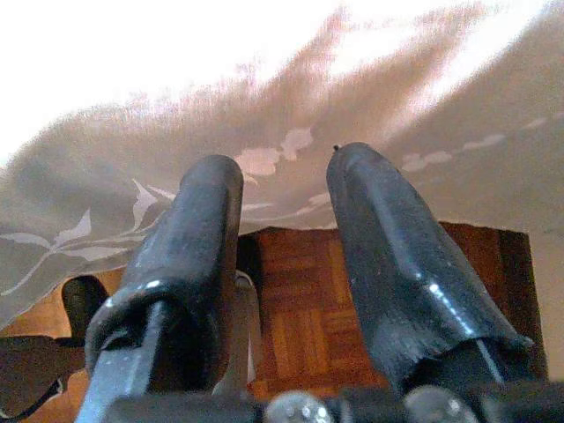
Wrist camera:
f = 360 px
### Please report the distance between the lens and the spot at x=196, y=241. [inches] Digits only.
2.4

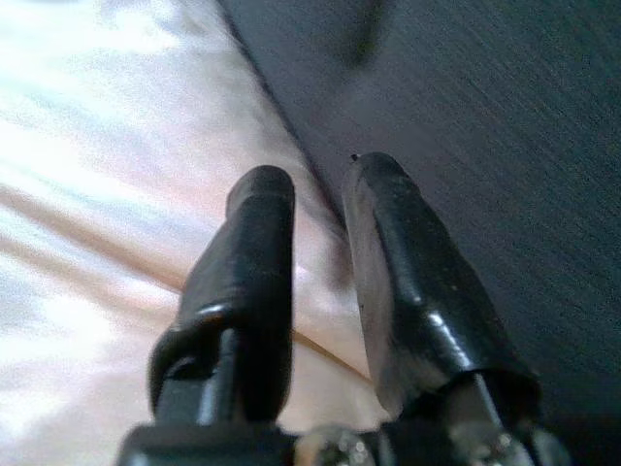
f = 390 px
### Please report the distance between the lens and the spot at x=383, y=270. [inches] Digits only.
2.5

